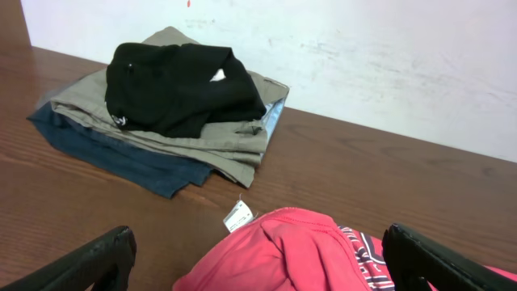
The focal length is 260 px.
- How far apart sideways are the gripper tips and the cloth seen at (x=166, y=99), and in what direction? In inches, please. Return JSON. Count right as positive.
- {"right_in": -4.7}
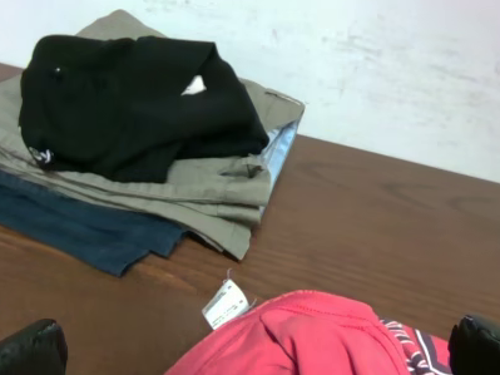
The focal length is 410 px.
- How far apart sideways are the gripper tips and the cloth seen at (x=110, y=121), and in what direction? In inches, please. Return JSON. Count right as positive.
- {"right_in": -4.8}
